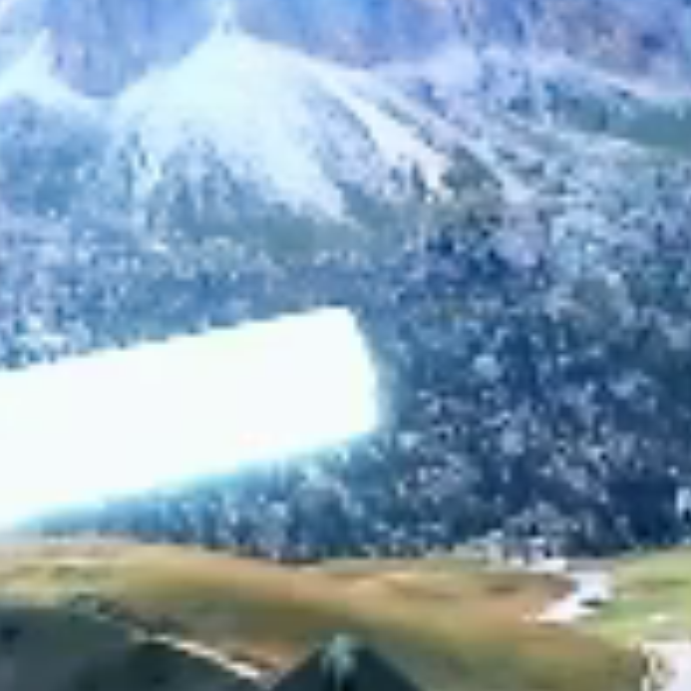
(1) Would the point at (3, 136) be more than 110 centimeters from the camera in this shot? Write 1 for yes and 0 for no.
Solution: 0
